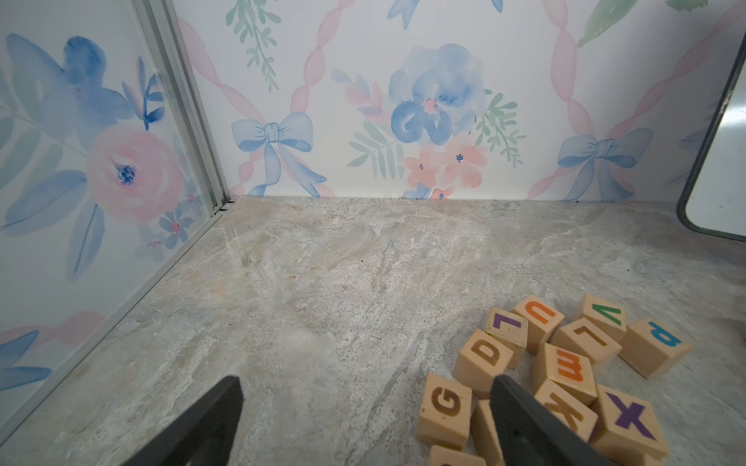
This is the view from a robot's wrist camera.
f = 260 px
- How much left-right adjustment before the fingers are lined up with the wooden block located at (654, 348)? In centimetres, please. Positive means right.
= 22.1
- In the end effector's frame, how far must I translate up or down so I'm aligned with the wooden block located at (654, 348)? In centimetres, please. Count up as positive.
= -7.3
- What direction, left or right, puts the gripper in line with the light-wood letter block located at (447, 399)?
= right
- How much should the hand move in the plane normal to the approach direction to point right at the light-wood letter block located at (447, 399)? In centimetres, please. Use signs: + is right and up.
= (5.2, -7.7)
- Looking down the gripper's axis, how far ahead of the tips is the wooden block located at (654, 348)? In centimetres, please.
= 8.0
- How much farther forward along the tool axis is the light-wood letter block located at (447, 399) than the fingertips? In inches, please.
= 1.8
